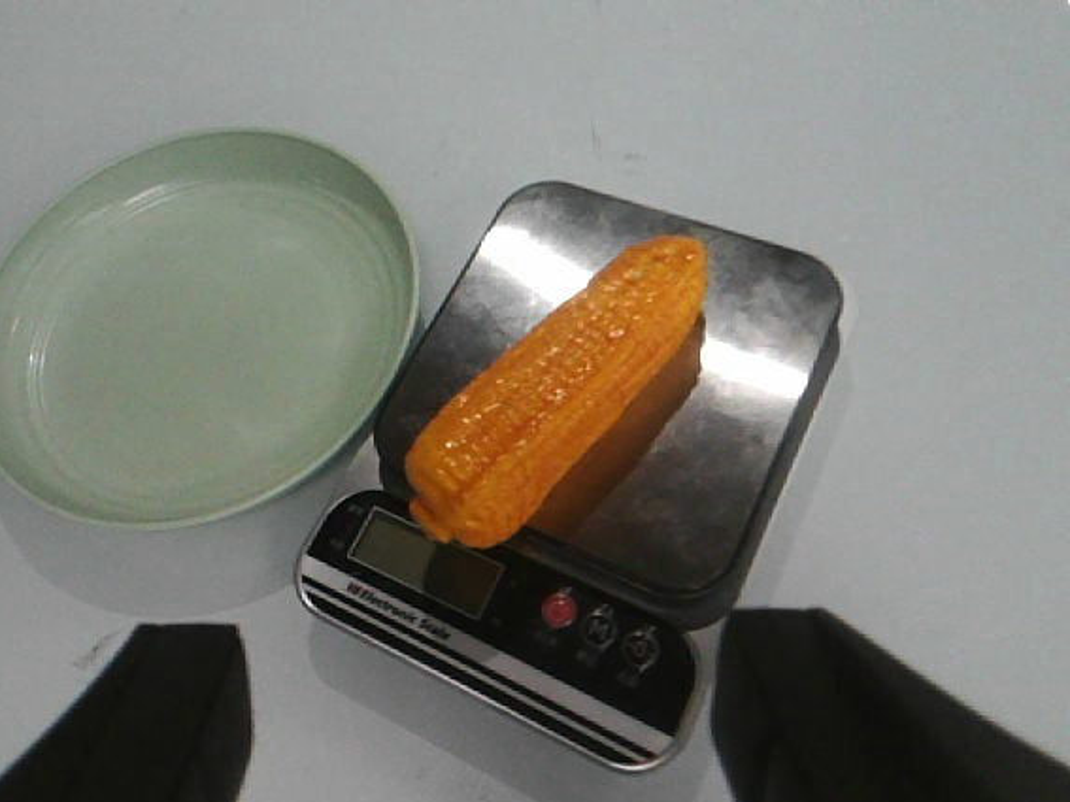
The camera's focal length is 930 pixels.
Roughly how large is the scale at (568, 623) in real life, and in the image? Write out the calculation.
Actual size ≈ 19.3 cm
Edge pixels: (469, 691), (702, 225)
Size in pixels = √((702 - 469)² + (691 - 225)²) = 521 px
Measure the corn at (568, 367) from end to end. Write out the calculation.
Actual size ≈ 13.2 cm
Edge pixels: (426, 531), (682, 238)
Size in pixels = √((682 - 426)² + (531 - 238)²) = 389 px
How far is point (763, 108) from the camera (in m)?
0.426
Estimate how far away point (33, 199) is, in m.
0.474
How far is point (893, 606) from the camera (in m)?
0.324
